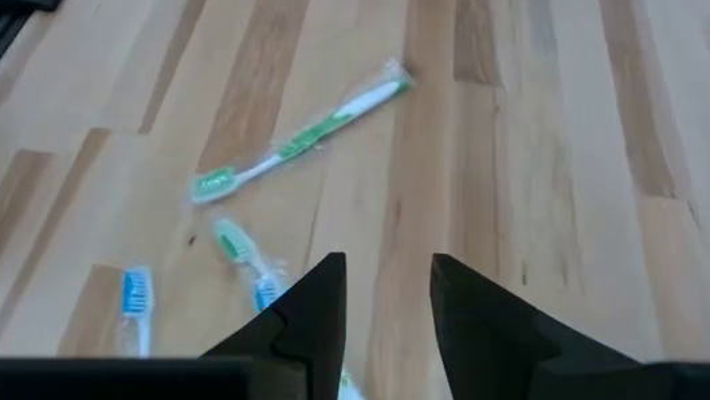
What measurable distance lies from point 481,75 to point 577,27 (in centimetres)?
11.3

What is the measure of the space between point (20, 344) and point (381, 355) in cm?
20.8

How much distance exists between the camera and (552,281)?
278mm

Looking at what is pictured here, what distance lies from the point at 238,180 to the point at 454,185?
15.0cm

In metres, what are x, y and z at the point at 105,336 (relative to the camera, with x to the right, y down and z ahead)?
(-0.145, 0.079, 0.250)

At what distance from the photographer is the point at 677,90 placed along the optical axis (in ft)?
1.169

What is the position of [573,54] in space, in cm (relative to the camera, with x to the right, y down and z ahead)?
(18.6, -12.4, 37.0)

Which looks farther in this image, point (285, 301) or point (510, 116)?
point (510, 116)

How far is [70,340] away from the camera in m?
0.249

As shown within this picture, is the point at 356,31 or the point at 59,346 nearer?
the point at 59,346

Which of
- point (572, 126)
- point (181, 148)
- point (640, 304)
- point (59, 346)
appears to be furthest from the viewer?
point (572, 126)

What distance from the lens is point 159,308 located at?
0.259 meters

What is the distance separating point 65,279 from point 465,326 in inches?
10.72

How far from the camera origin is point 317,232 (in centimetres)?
28.6

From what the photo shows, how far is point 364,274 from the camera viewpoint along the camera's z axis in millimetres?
275

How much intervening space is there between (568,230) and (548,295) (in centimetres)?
5.0

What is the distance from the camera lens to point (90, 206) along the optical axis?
0.943 ft

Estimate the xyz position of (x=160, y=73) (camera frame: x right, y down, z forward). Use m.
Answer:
(-0.155, -0.101, 0.342)

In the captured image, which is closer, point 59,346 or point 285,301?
point 285,301

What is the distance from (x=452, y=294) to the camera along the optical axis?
8.5 centimetres

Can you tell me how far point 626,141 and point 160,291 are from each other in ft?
1.136

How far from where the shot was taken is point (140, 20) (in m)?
0.367

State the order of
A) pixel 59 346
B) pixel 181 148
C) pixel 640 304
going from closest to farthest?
pixel 59 346 < pixel 640 304 < pixel 181 148
